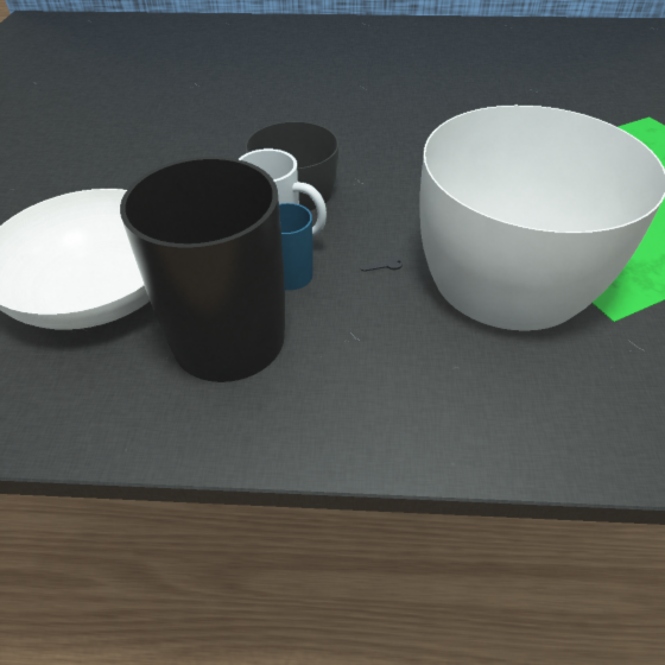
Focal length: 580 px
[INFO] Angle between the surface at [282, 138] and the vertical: 3 deg
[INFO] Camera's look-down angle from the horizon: 47 deg
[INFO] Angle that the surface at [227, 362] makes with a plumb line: 4 deg
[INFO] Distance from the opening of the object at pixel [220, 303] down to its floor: 16.6 cm
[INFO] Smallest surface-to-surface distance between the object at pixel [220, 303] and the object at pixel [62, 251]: 1.3 cm
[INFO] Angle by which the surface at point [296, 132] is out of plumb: 2 deg
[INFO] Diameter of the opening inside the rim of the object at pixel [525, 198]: 21.7 cm
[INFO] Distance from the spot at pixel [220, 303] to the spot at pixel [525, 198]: 40.7 cm
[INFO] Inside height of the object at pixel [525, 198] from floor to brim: 13.9 cm
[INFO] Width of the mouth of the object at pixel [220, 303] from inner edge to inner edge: 11.7 cm
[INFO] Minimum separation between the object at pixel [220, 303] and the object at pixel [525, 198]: 14.4 cm
